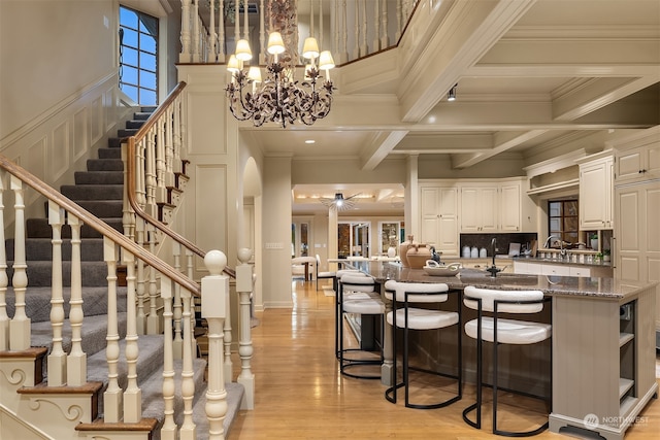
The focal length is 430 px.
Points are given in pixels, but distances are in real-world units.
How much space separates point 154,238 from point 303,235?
12853 mm

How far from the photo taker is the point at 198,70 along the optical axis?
481 cm

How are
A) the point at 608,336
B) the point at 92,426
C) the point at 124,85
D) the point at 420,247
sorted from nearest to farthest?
the point at 92,426 < the point at 608,336 < the point at 420,247 < the point at 124,85

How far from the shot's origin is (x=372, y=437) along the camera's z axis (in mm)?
2807

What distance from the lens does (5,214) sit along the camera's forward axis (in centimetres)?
380

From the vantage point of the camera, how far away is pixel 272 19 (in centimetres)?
356

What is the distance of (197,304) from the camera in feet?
14.9

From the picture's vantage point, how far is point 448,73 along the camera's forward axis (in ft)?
10.9

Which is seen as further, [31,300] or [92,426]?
[31,300]

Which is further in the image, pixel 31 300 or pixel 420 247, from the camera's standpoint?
pixel 420 247

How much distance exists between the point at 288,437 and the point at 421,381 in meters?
1.53

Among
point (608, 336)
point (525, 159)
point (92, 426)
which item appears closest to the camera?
point (92, 426)

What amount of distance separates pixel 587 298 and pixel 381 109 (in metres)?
2.93

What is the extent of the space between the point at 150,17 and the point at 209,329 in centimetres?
731

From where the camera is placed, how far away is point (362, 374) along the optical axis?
406cm

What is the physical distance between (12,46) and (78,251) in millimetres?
2854

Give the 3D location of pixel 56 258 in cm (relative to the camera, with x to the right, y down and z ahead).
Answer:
(-140, 20, 218)

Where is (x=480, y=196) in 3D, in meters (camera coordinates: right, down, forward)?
(2.89, -0.46, 8.20)

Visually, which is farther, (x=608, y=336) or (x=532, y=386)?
(x=532, y=386)

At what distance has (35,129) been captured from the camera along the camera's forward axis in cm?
417

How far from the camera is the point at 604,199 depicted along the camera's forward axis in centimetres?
570

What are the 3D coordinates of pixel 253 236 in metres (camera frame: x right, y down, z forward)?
(-1.61, 0.35, 8.91)

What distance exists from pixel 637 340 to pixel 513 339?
1001 millimetres
